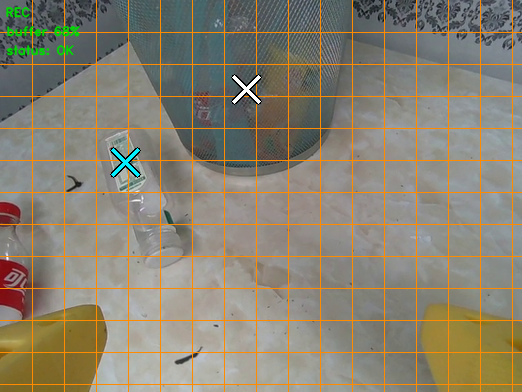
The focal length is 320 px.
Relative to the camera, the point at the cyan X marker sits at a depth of 343 mm.
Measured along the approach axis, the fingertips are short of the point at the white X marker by 231 mm.
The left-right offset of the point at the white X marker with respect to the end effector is 13 mm left.
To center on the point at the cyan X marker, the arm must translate left.
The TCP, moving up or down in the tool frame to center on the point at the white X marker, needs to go 36 mm up.
